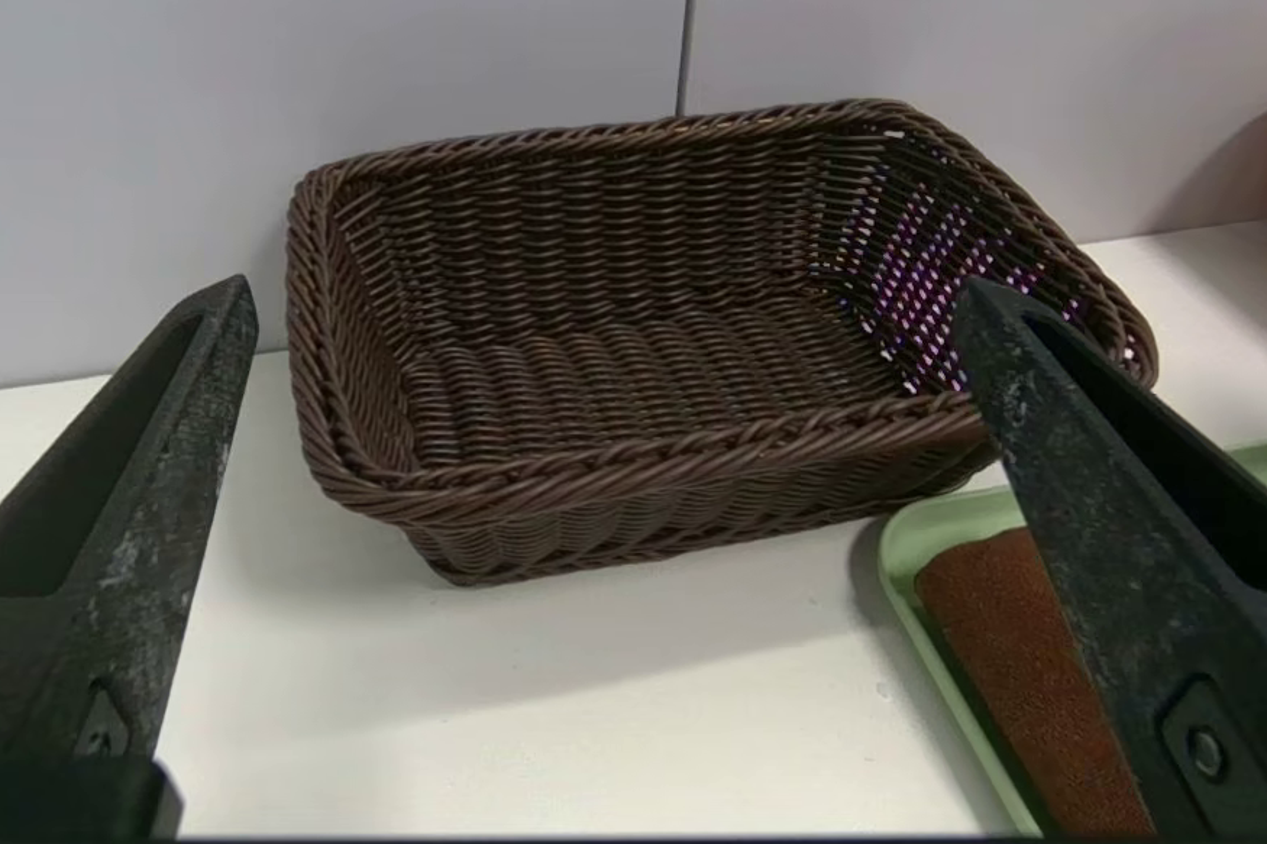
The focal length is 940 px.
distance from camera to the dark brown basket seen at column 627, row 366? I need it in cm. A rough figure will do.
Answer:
45 centimeters
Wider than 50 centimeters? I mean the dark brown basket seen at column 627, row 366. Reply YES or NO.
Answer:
NO
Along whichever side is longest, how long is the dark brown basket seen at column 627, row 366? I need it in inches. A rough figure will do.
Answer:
12 inches
